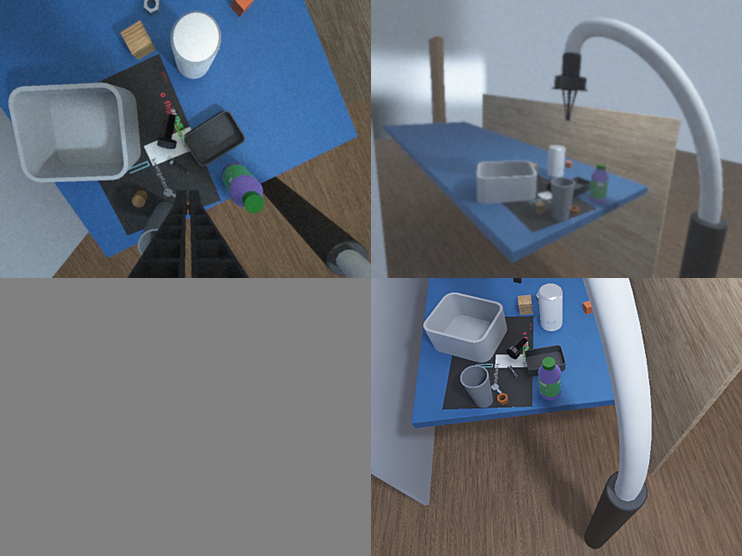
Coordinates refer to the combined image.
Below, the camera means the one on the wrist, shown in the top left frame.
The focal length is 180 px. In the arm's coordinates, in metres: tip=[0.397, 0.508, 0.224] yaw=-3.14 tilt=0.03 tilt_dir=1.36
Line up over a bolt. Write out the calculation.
Bolt: pixel (168, 135)
Spot straight below the gripper: (188, 137)
Offset right in the image ≈ -0.039 m
Offset up in the image ≈ 0.008 m
Image right, in the arm's axes = (cos(yaw), sin(yaw)) = (cos(-3.14), sin(-3.14)) = (-1.000, -0.002)
Image up, in the arm's axes = (-sin(yaw), cos(yaw)) = (0.002, -1.000)
Move = offset right * image right + offset up * image up = -0.039 * (-1.000, -0.002) + 0.008 * (0.002, -1.000) = (0.039, -0.008) m
Goal = tip + move = (0.397, 0.508) + (0.039, -0.008) = (0.436, 0.500) m
Distance to move = sqrt(0.039^2 + (-0.008)^2) = 0.040 m
Lined up before the move (within 0.02 m)? 0.040 >= 0.02, so no
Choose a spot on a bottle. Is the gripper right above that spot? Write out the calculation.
Bottle: pixel (243, 187)
Spot straight below the gripper: (188, 137)
Offset right in the image ≈ 0.088 m
Offset up in the image ≈ -0.066 m
Image right, in the arm's axes = (cos(yaw), sin(yaw)) = (cos(-3.14), sin(-3.14)) = (-1.000, -0.002)
Image up, in the arm's axes = (-sin(yaw), cos(yaw)) = (0.002, -1.000)
Move = offset right * image right + offset up * image up = 0.088 * (-1.000, -0.002) + (-0.066) * (0.002, -1.000) = (-0.088, 0.066) m
Goal = tip + move = (0.397, 0.508) + (-0.088, 0.066) = (0.309, 0.574) m
Distance to move = sqrt((-0.088)^2 + 0.066^2) = 0.110 m
Lined up (within 0.02 m)? 0.110 >= 0.02, so no
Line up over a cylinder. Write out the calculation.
Cylinder: pixel (139, 198)
Spot straight below the gripper: (188, 137)
Offset right in the image ≈ -0.102 m
Offset up in the image ≈ -0.126 m
Image right, in the arm's axes = (cos(yaw), sin(yaw)) = (cos(-3.14), sin(-3.14)) = (-1.000, -0.002)
Image up, in the arm's axes = (-sin(yaw), cos(yaw)) = (0.002, -1.000)
Move = offset right * image right + offset up * image up = -0.102 * (-1.000, -0.002) + (-0.126) * (0.002, -1.000) = (0.102, 0.126) m
Goal = tip + move = (0.397, 0.508) + (0.102, 0.126) = (0.499, 0.634) m
Distance to move = sqrt(0.102^2 + 0.126^2) = 0.162 m
Lined up before the move (within 0.02 m)? 0.162 >= 0.02, so no
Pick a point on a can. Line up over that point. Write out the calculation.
Can: pixel (195, 43)
Spot straight below the gripper: (188, 137)
Offset right in the image ≈ 0.008 m
Offset up in the image ≈ 0.144 m
Image right, in the arm's axes = (cos(yaw), sin(yaw)) = (cos(-3.14), sin(-3.14)) = (-1.000, -0.002)
Image up, in the arm's axes = (-sin(yaw), cos(yaw)) = (0.002, -1.000)
Move = offset right * image right + offset up * image up = 0.008 * (-1.000, -0.002) + 0.144 * (0.002, -1.000) = (-0.008, -0.144) m
Goal = tip + move = (0.397, 0.508) + (-0.008, -0.144) = (0.389, 0.364) m
Distance to move = sqrt((-0.008)^2 + (-0.144)^2) = 0.144 m
Lined up before the move (within 0.02 m)? 0.144 >= 0.02, so no
